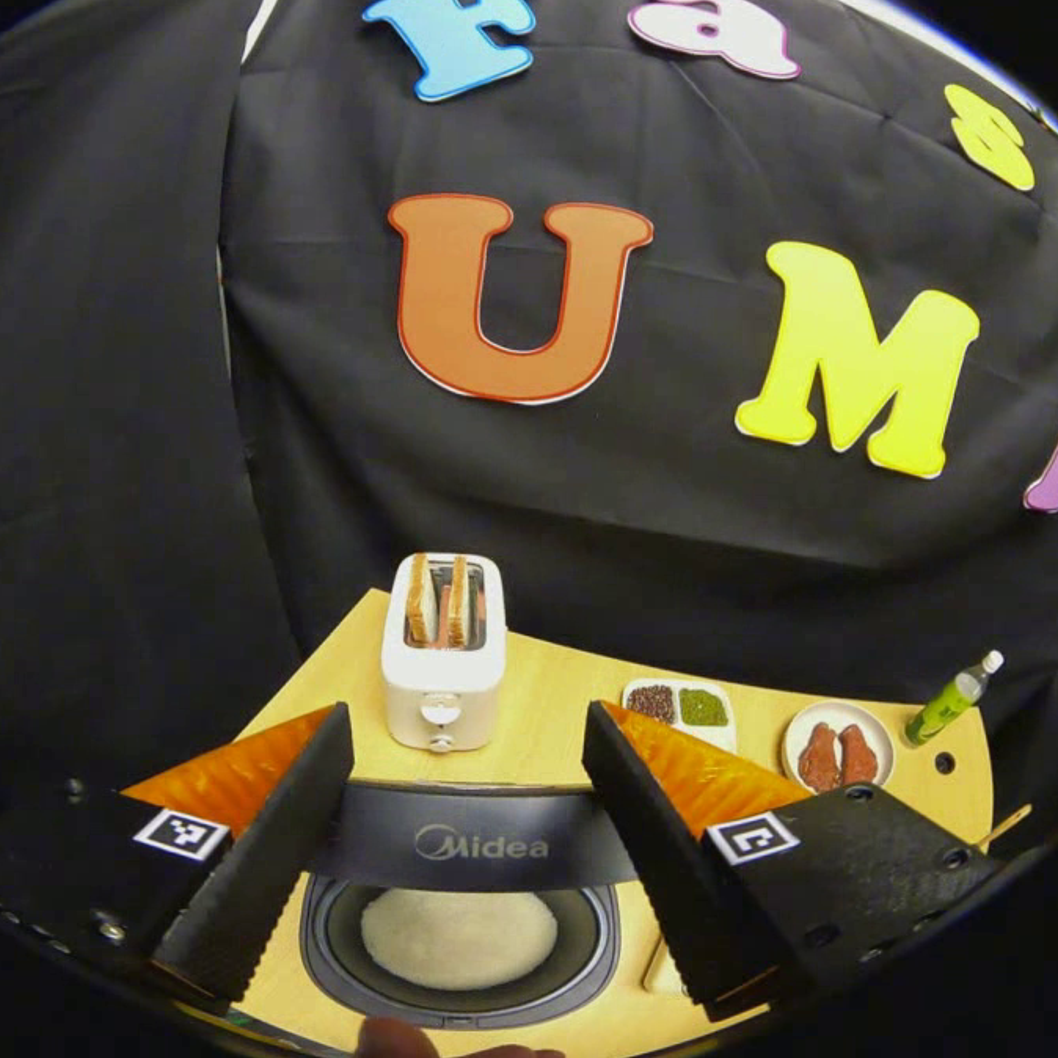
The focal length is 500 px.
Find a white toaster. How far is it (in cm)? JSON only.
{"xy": [438, 671], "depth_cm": 39.8}
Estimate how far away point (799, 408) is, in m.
0.510
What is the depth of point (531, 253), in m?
0.508
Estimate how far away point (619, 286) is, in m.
0.504
